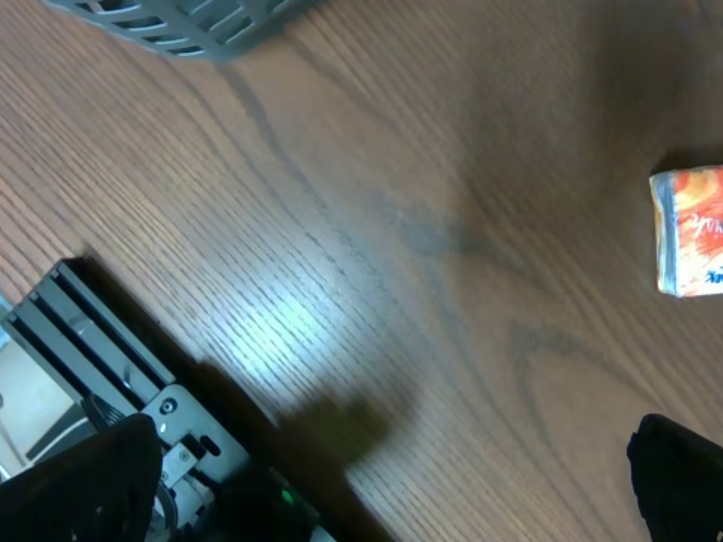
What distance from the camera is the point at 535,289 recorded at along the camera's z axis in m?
0.304

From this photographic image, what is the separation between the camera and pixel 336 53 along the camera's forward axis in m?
0.307

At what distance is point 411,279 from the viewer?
1.025 ft

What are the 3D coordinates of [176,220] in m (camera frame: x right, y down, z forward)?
(-0.120, -0.033, 0.327)

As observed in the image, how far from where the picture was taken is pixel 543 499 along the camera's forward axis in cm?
31.3

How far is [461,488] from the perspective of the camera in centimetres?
31.8

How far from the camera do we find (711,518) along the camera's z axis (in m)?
0.070

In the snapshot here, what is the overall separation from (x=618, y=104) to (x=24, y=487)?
0.329 metres

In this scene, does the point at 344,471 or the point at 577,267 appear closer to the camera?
the point at 577,267

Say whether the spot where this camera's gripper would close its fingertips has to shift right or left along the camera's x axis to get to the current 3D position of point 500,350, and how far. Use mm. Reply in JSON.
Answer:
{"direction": "right", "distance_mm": 85}

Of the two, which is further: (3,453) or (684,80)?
(3,453)

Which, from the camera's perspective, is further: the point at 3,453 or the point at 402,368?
the point at 3,453

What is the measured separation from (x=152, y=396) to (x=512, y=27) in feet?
1.055

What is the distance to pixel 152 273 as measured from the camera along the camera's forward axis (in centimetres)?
33.1

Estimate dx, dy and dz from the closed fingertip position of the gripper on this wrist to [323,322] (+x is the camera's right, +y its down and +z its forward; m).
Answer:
(-0.029, 0.000, 0.225)

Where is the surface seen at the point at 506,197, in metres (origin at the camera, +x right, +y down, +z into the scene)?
(0.091, -0.046, 0.302)

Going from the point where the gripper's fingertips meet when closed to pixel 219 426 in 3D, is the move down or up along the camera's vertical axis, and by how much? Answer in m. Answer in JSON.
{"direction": "down", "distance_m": 0.062}

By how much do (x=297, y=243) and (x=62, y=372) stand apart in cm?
17.3

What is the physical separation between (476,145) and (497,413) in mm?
172

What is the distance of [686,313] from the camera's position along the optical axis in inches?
11.59

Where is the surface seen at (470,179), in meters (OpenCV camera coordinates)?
(0.069, -0.057, 0.304)

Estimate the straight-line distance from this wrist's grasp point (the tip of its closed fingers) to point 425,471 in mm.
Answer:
249

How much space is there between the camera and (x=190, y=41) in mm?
255

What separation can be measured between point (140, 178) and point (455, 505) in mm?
299

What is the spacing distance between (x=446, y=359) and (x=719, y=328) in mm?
173
